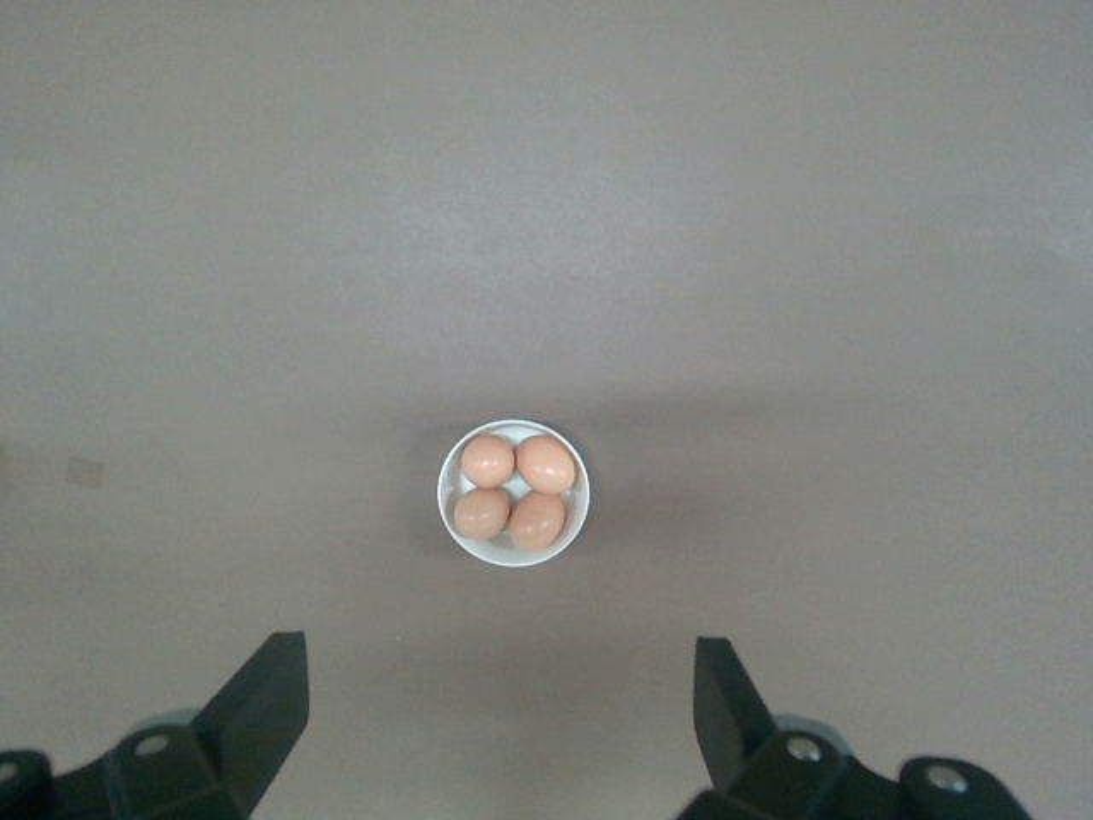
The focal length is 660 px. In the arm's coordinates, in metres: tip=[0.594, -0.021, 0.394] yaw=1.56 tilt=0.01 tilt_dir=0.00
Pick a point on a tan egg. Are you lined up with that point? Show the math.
Tan egg: pixel (537, 521)
Going straight down, the gripper lands at: (533, 427)
Offset right in the image ~ 0.003 m
Offset up in the image ~ -0.070 m
Image right, in the arm's axes = (cos(yaw), sin(yaw)) = (cos(1.56), sin(1.56)) = (0.011, 1.000)
Image up, in the arm's axes = (-sin(yaw), cos(yaw)) = (-1.000, 0.011)
Move = offset right * image right + offset up * image up = 0.003 * (0.011, 1.000) + (-0.070) * (-1.000, 0.011) = (0.070, 0.002) m
Goal = tip + move = (0.594, -0.021) + (0.070, 0.002) = (0.664, -0.019) m
Length of the move = sqrt(0.070**2 + 0.002**2) = 0.070 m
Lined up (within 0.02 m)? 0.070 >= 0.02, so no
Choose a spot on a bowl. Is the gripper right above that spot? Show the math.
Bowl: pixel (496, 550)
Going straight down, the gripper lands at: (533, 427)
Offset right in the image ~ -0.030 m
Offset up in the image ~ -0.096 m
Image right, in the arm's axes = (cos(yaw), sin(yaw)) = (cos(1.56), sin(1.56)) = (0.011, 1.000)
Image up, in the arm's axes = (-sin(yaw), cos(yaw)) = (-1.000, 0.011)
Move = offset right * image right + offset up * image up = -0.030 * (0.011, 1.000) + (-0.096) * (-1.000, 0.011) = (0.096, -0.031) m
Goal = tip + move = (0.594, -0.021) + (0.096, -0.031) = (0.690, -0.052) m
Length of the move = sqrt(0.096**2 + (-0.031)**2) = 0.101 m
Lined up (within 0.02 m)? 0.101 >= 0.02, so no
